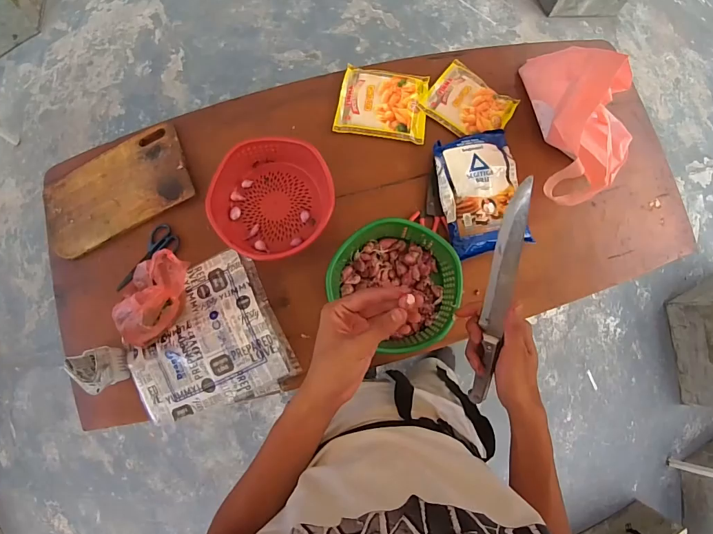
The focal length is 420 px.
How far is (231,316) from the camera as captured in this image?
73.7 centimetres

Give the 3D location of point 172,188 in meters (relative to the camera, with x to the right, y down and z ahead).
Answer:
(-0.365, -0.154, 0.775)

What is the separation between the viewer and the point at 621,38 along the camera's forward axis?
5.676ft

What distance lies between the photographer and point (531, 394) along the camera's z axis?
0.413m

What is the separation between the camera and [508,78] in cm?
84.1

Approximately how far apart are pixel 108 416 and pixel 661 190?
4.523ft

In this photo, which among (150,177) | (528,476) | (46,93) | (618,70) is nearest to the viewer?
(528,476)

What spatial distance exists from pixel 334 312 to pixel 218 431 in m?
1.242

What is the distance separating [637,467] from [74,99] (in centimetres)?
318.7

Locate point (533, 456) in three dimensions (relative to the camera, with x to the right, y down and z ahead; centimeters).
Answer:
(19.3, 20.9, 40.3)

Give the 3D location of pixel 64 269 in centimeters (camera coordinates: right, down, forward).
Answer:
(-63.1, 0.6, 75.8)

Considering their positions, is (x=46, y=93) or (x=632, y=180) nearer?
(x=632, y=180)

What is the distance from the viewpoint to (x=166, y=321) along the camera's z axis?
0.682 m

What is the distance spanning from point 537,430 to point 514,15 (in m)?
2.034

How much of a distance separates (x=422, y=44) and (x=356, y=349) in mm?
1677

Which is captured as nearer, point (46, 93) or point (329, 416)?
point (329, 416)

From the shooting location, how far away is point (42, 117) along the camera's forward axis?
1.586 meters

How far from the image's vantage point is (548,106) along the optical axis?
30.86 inches

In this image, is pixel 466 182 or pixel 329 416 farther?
pixel 466 182

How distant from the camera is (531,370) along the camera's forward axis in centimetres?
41.5

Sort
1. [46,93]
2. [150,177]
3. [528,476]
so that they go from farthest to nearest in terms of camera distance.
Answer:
[46,93] → [150,177] → [528,476]

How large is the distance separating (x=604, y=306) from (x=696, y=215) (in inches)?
31.70

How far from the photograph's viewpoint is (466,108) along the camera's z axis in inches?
32.07
